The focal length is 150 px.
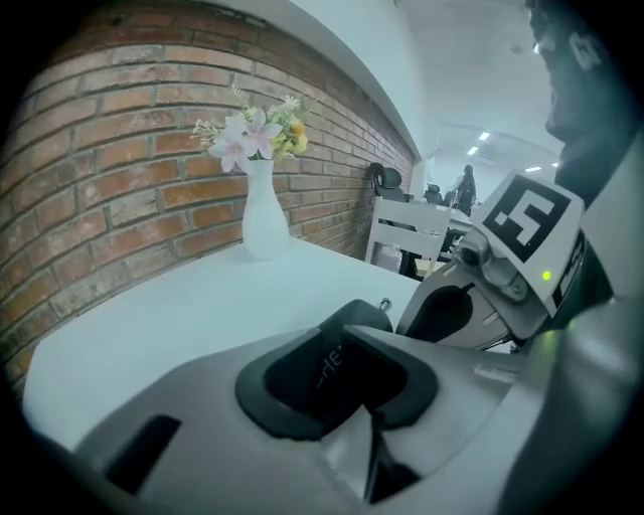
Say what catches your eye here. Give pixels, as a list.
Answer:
- case (338, 368)

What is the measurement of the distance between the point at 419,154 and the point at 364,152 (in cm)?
155.4

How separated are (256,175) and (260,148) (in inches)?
2.78

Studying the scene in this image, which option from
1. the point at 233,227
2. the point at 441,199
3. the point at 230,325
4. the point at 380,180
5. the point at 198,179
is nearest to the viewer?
the point at 230,325

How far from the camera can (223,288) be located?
23.3 centimetres

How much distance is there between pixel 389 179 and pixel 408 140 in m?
0.913

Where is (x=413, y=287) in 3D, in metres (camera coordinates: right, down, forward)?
(0.161, 0.061, 0.256)

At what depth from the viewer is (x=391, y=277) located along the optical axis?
0.926 feet

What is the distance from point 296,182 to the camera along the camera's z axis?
50.0 centimetres

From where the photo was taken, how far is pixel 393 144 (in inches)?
45.23

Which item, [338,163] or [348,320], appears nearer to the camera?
[348,320]

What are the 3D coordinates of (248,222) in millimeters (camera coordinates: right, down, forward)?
(-157, -64, 281)

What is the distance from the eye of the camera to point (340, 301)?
225 millimetres

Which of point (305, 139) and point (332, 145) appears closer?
point (305, 139)

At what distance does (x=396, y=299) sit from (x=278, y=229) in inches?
10.33

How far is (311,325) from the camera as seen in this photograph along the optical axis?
0.184 metres

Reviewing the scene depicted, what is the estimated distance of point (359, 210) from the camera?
3.121 ft

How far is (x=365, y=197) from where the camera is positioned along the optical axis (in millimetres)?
972
